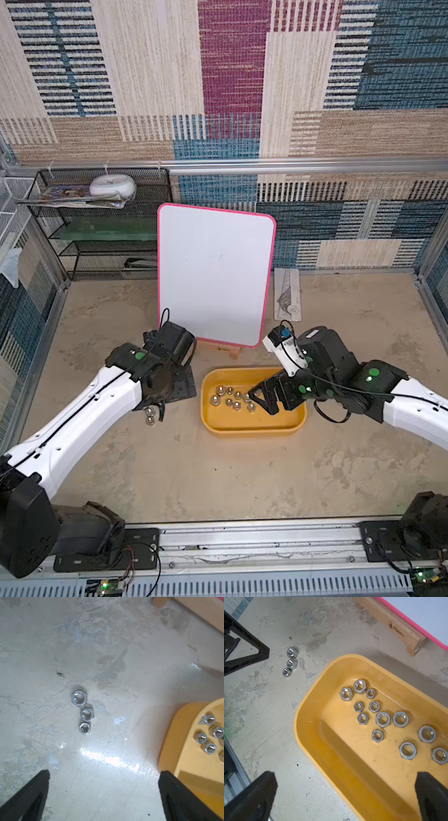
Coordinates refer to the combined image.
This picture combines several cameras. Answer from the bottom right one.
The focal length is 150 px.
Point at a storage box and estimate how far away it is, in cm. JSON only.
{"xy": [303, 725], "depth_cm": 25.7}
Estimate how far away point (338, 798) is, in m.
0.260
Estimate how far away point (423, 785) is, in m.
0.091
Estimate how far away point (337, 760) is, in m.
0.263
